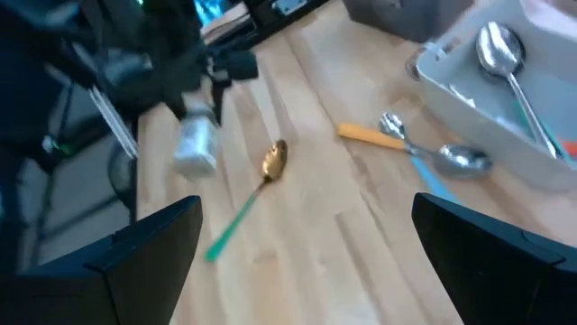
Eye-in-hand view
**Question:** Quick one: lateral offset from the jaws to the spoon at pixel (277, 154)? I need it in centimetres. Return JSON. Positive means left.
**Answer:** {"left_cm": 2.6}

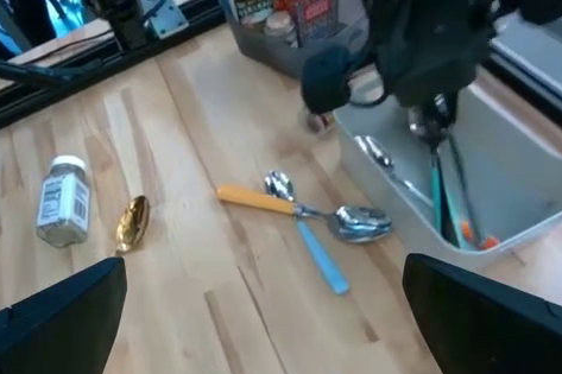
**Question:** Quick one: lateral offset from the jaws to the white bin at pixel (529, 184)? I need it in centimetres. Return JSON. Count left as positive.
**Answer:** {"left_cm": -26.0}

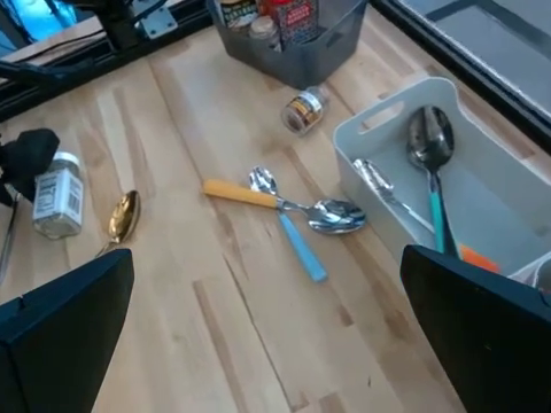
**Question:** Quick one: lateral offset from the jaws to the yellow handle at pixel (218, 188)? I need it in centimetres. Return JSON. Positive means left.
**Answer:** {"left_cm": 3.9}

